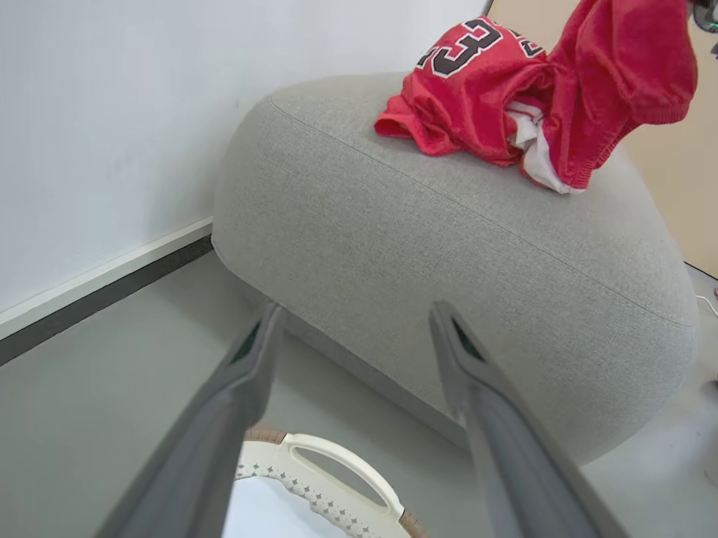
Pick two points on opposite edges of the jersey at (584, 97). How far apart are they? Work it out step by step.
Real span: about 26.3 cm
Edges: (390, 97), (692, 97)
Span in the image = 692 - 390 = 302 px
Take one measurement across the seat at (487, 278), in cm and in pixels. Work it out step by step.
Real span: about 53.7 cm
Edges: (217, 186), (697, 351)
Span in the image = sqrt((697 - 217)^2 + (351 - 186)^2) = 508 px
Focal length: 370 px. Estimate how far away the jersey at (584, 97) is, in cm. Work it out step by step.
Distance from the camera = focal length * real span / span in the image = 370 * 26.3 / 302 = 32.2 cm
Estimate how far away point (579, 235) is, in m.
0.343
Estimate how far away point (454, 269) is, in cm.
35.1
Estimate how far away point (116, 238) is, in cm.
47.8
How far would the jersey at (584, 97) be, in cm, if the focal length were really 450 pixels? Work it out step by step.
Distance from the camera = focal length * real span / span in the image = 450 * 26.3 / 302 = 39.2 cm
